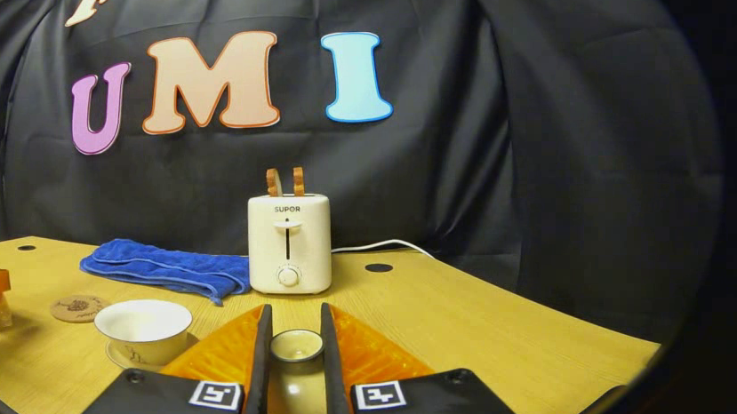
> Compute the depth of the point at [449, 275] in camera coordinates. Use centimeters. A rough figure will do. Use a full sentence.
The camera sees the point at [449, 275] at a depth of 53 cm.
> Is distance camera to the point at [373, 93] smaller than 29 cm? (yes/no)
no
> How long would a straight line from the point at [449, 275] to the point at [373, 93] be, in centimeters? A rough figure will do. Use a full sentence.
The direct distance between the point at [449, 275] and the point at [373, 93] works out to 54 cm.
